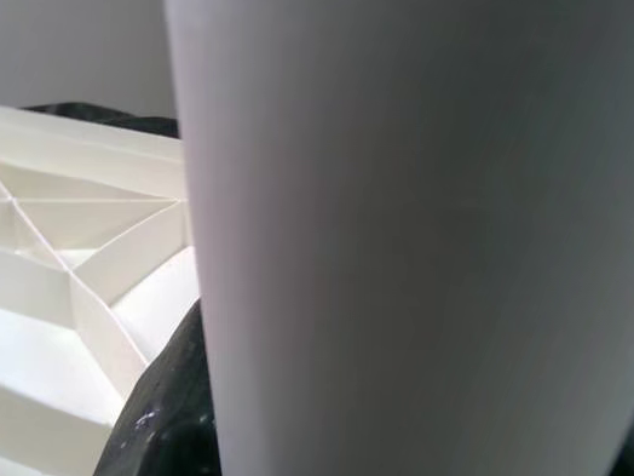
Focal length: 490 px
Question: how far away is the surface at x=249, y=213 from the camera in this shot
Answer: 5.1 centimeters

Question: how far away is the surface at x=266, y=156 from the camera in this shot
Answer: 4.8 centimeters

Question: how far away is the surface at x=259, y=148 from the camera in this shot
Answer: 4.8 centimeters

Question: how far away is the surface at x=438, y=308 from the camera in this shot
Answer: 5.0 centimeters

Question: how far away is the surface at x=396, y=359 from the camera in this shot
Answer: 5.3 centimeters

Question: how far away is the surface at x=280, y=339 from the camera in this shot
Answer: 5.4 centimeters

